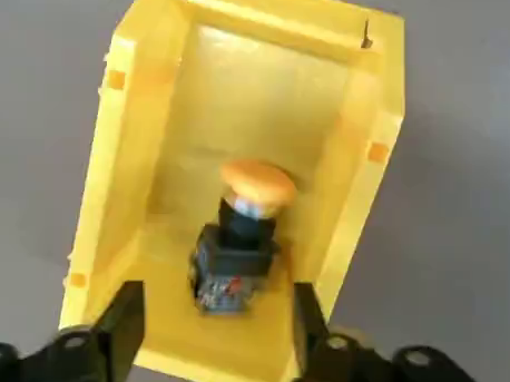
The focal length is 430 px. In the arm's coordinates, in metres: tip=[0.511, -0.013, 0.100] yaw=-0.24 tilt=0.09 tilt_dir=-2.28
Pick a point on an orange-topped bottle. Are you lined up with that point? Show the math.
Orange-topped bottle: pixel (243, 227)
Spot straight below the gripper: (234, 231)
Offset right in the image ~ 0.005 m
Offset up in the image ~ 0.002 m
Image right, in the arm's axes = (cos(yaw), sin(yaw)) = (cos(-0.24), sin(-0.24)) = (0.971, -0.238)
Image up, in the arm's axes = (-sin(yaw), cos(yaw)) = (0.238, 0.971)
Move = offset right * image right + offset up * image up = 0.005 * (0.971, -0.238) + 0.002 * (0.238, 0.971) = (0.005, 0.001) m
Goal = tip + move = (0.511, -0.013) + (0.005, 0.001) = (0.516, -0.012) m
Length of the move = sqrt(0.005**2 + 0.001**2) = 0.005 m
Lined up (within 0.02 m)? 0.005 < 0.02, so yes
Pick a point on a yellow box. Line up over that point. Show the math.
Yellow box: pixel (147, 88)
Spot straight below the gripper: (234, 231)
Offset right in the image ~ -0.036 m
Offset up in the image ~ 0.074 m
Image right, in the arm's axes = (cos(yaw), sin(yaw)) = (cos(-0.24), sin(-0.24)) = (0.971, -0.238)
Image up, in the arm's axes = (-sin(yaw), cos(yaw)) = (0.238, 0.971)
Move = offset right * image right + offset up * image up = -0.036 * (0.971, -0.238) + 0.074 * (0.238, 0.971) = (-0.017, 0.080) m
Goal = tip + move = (0.511, -0.013) + (-0.017, 0.080) = (0.494, 0.067) m
Length of the move = sqrt((-0.017)**2 + 0.080**2) = 0.082 m
Already lined up (within 0.02 m)? 0.082 >= 0.02, so no
